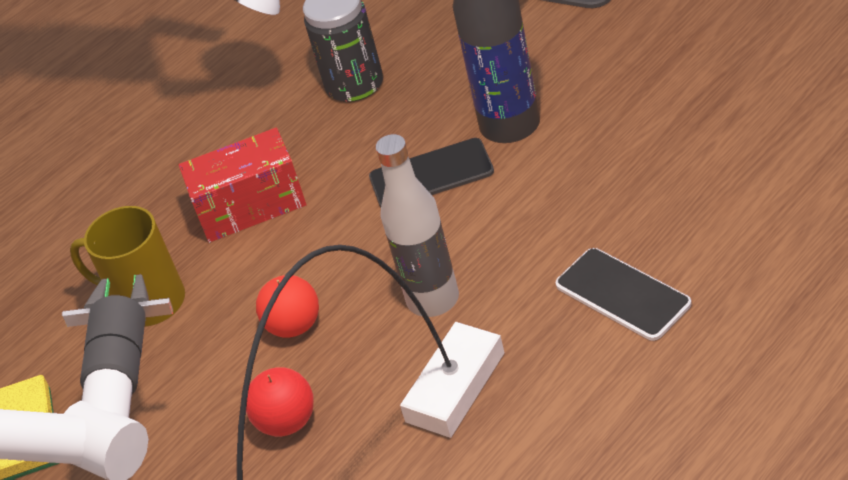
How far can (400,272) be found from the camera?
167.5cm

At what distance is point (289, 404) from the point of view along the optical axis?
1.590 m

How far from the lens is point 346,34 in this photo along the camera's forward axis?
1.913m

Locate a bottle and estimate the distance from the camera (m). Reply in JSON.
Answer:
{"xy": [415, 232], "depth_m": 1.618}

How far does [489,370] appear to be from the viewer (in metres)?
1.630

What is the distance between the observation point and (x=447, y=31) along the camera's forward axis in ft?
6.751

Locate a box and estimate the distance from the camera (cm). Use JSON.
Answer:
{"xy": [242, 184], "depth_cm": 181.9}

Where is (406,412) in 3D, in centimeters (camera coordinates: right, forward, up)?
(-1.8, 159.6, -17.7)

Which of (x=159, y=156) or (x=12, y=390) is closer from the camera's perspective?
(x=12, y=390)

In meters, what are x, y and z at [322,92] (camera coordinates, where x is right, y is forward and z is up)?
(-0.132, 2.018, 0.191)

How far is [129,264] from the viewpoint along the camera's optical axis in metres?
1.712

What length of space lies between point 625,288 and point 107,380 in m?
0.559

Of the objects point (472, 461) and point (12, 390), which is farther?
point (12, 390)

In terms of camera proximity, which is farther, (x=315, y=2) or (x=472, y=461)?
(x=315, y=2)

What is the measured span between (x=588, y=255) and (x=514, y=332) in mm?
127

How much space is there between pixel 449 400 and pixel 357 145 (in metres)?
0.462

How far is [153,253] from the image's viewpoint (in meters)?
1.727

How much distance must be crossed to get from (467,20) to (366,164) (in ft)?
0.801

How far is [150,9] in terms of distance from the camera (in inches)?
87.51
